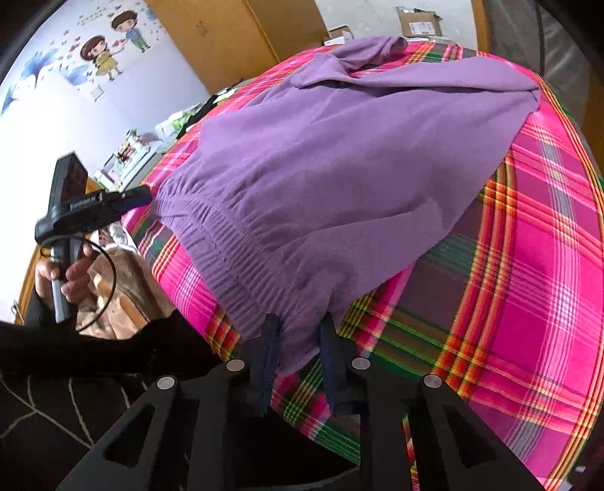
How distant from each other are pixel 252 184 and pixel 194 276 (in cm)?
9.7

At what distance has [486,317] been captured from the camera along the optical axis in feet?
0.33

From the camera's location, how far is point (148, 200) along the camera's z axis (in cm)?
27.6

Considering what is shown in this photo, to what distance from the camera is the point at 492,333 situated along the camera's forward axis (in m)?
0.10

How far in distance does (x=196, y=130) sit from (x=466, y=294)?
53.2 cm

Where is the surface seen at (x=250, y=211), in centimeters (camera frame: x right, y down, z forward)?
(-3.8, -3.6, 17.2)

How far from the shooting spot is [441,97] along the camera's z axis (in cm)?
17.8

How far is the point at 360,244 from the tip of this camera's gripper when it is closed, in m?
0.06

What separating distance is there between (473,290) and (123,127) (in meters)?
1.85

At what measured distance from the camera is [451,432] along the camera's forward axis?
0.135ft

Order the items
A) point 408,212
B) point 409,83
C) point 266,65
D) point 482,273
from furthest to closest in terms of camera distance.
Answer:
point 266,65, point 409,83, point 408,212, point 482,273

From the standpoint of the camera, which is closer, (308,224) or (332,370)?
(332,370)

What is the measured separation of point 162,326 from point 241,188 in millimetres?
240

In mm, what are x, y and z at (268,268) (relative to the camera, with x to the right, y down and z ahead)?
(-20, 5, 144)

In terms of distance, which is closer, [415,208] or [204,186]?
[415,208]

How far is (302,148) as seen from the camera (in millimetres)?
191

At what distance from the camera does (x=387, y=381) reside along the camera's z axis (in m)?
0.07

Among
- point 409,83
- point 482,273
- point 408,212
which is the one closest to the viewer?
point 482,273

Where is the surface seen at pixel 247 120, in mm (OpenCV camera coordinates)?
(-66, -173, 246)

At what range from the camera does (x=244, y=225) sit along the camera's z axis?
16.7 centimetres

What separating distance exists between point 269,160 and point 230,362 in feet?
0.56

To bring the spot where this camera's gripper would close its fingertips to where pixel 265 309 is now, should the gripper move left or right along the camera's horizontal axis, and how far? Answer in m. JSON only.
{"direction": "left", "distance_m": 0.022}

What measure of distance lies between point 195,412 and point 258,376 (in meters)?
0.03

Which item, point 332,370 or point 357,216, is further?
point 357,216

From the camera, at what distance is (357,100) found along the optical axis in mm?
206

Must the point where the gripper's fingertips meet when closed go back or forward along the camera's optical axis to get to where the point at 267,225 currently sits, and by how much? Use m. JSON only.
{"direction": "forward", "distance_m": 0.031}

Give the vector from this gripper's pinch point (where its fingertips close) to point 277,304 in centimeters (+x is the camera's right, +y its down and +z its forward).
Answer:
(-1.4, -1.1, 0.1)
